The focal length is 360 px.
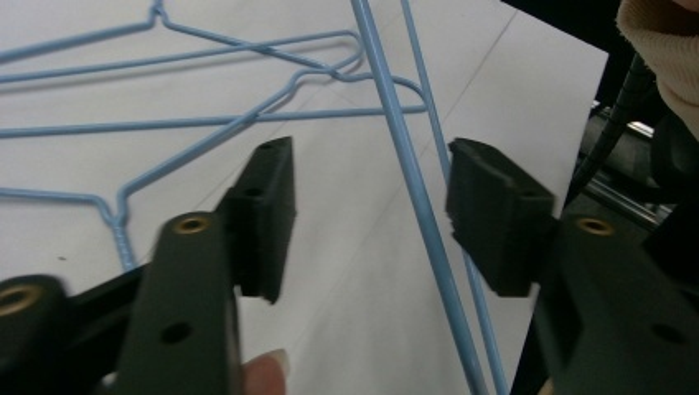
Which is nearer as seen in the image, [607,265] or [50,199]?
[607,265]

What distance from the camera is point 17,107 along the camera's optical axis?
8.55 inches

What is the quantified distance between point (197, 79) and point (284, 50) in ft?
0.24

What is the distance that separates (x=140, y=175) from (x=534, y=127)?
0.30m

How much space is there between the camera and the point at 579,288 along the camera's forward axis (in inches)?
2.59

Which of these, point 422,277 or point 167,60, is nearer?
point 422,277

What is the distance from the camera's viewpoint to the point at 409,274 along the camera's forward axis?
214 mm

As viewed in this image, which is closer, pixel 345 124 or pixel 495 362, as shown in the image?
pixel 495 362

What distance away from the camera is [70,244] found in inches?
7.26

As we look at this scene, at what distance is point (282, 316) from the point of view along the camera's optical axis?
0.615ft

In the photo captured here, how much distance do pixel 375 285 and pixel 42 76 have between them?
0.25m

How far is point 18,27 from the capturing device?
0.810ft

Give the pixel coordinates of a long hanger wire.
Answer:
(412, 190)

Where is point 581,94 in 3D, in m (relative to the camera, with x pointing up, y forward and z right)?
(0.097, 0.335, 0.219)

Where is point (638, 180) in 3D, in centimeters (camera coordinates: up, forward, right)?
(5.8, 118.2, 96.4)

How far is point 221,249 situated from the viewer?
7.1 cm

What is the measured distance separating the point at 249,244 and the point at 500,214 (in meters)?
0.06

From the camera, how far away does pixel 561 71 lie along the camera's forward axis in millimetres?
348
